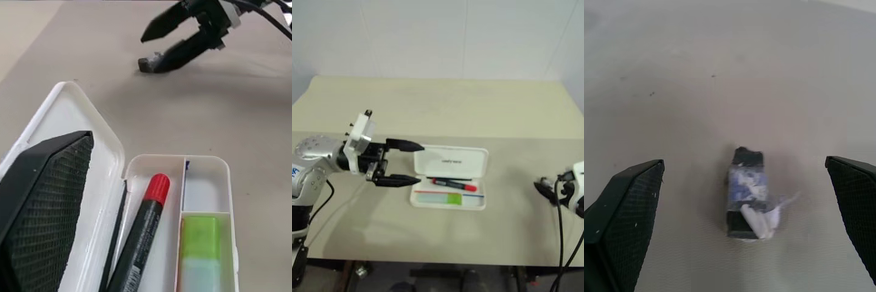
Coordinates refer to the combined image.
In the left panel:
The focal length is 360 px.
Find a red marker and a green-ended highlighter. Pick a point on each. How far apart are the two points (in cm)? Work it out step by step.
Red marker: at (133, 253), depth ≈ 23.2 cm
Green-ended highlighter: at (199, 276), depth ≈ 22.8 cm
Gap across the image ≈ 4.4 cm
Depth gap = 23.2 − 22.8 = 0.4 cm
Total distance = √(gap across the image² + depth gap²) = √(4.4² + 0.4²) = 4.4 cm
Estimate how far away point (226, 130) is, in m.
0.359
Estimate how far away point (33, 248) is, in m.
0.065
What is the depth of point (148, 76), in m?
0.440
